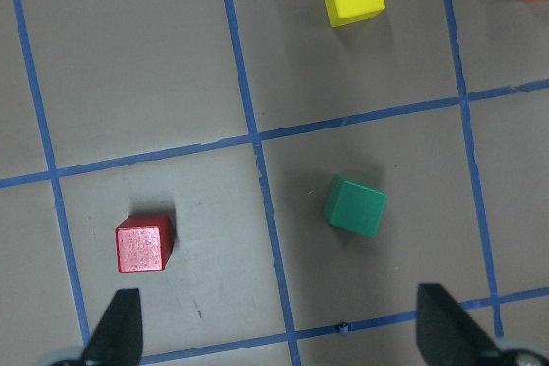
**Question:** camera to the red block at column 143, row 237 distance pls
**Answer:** ~48.1cm.

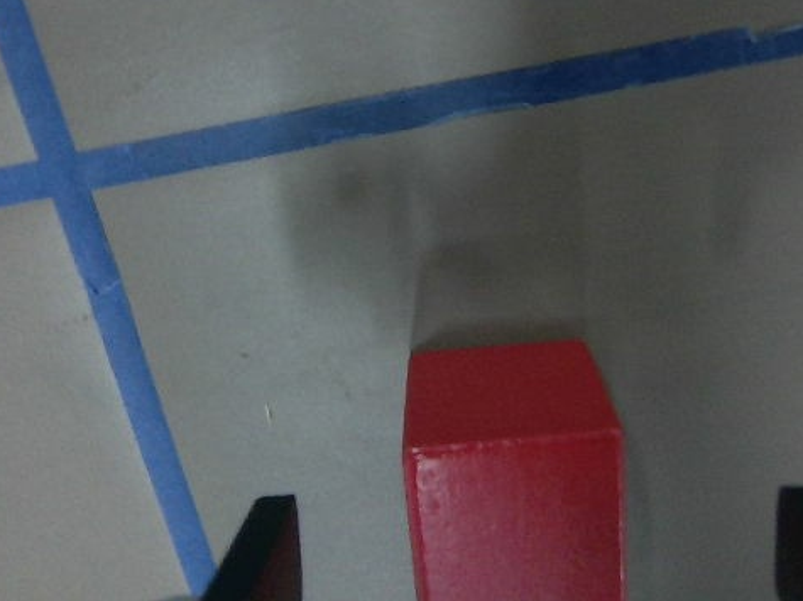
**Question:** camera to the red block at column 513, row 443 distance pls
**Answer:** ~17.1cm.

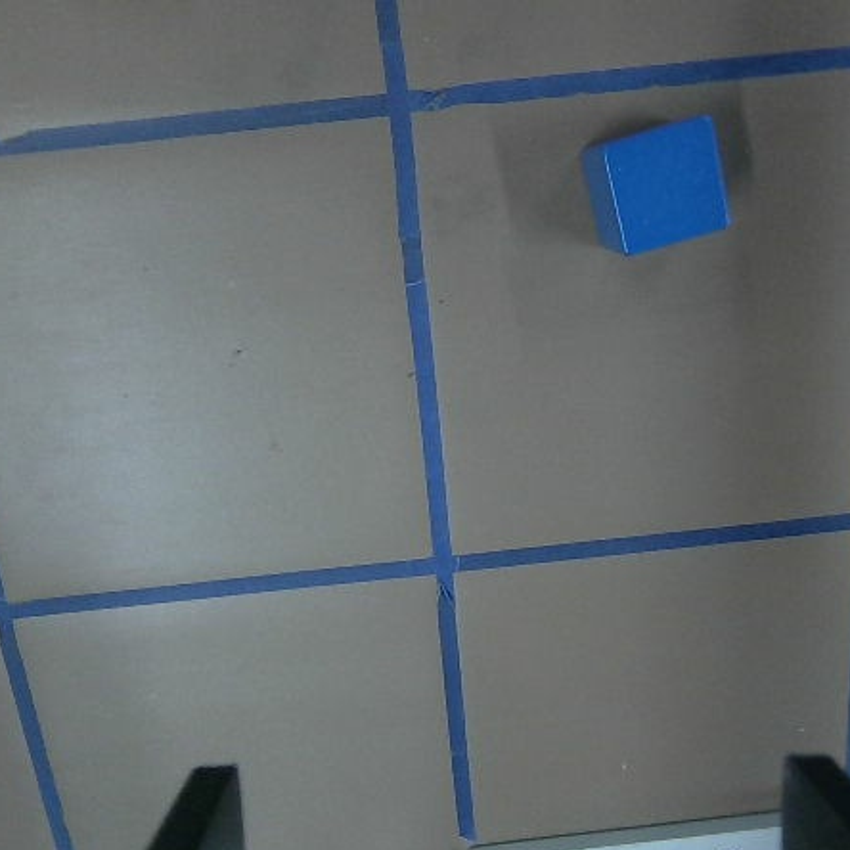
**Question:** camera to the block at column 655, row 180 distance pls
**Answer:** ~39.0cm.

